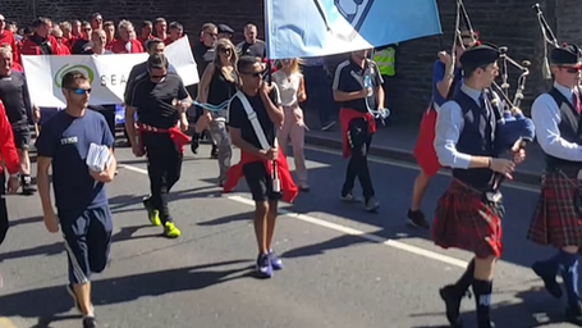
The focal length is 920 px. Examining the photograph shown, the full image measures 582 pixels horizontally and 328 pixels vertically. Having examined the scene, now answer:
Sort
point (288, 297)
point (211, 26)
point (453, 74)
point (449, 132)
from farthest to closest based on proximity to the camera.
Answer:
point (211, 26), point (453, 74), point (288, 297), point (449, 132)

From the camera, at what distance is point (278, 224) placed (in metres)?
9.53

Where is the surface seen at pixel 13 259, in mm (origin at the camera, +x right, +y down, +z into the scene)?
(-2528, 863, 8651)

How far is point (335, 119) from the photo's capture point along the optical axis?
17.0m

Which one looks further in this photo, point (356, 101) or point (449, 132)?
point (356, 101)

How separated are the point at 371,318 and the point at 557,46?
7.89 feet

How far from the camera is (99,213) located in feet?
21.8

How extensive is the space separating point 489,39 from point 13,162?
949 cm

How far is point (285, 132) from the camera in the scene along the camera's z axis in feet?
37.1

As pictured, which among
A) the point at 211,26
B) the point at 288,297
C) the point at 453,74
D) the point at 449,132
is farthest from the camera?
the point at 211,26

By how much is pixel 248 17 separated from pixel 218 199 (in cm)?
986

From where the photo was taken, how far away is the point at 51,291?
7685 millimetres

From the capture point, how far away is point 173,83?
9.30 meters

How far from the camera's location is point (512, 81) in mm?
14183

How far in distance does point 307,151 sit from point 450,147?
28.8ft

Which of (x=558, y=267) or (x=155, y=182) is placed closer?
(x=558, y=267)

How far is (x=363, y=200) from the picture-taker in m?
10.5

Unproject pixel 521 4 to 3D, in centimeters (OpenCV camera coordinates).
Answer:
(369, -255, 1444)

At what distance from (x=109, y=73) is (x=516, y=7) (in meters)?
6.47

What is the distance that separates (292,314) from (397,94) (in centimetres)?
1015

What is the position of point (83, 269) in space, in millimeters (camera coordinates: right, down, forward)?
(-1439, 730, 6576)

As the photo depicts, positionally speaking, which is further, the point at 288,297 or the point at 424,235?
the point at 424,235

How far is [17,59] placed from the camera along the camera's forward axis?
16081 mm
